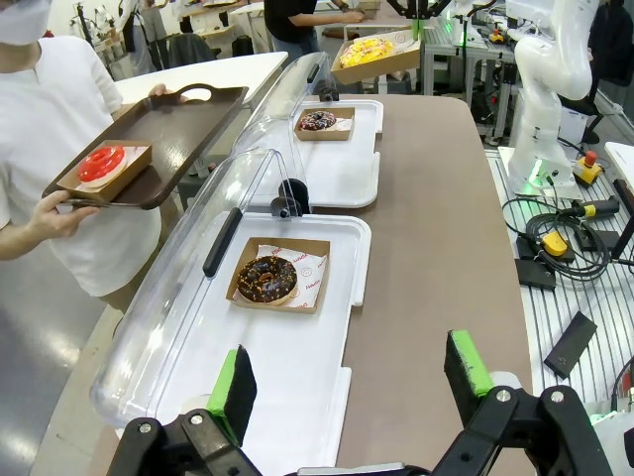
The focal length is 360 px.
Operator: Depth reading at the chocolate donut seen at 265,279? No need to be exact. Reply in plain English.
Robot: From the lens, the chocolate donut seen at 265,279 is about 0.5 metres away.
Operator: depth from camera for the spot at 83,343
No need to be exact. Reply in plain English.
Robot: Judging by eye, the spot at 83,343 is 1.6 metres from the camera.
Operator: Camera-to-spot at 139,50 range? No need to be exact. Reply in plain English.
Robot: The distance between the lens and the spot at 139,50 is 2.5 metres.
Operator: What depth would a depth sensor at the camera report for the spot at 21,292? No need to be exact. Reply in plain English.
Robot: The spot at 21,292 appears at a camera distance of 1.8 metres.
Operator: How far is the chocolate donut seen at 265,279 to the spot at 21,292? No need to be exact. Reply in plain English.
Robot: As the crow flies, the chocolate donut seen at 265,279 to the spot at 21,292 is 2.3 metres.
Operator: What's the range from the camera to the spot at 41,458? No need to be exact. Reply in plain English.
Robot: Along the camera's viewing axis, the spot at 41,458 is 1.1 metres out.
